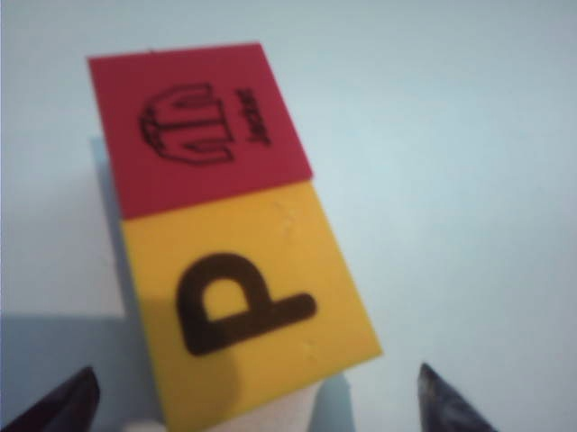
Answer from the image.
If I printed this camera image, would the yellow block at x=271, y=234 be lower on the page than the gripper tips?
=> no
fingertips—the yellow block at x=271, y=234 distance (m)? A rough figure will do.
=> 0.04 m
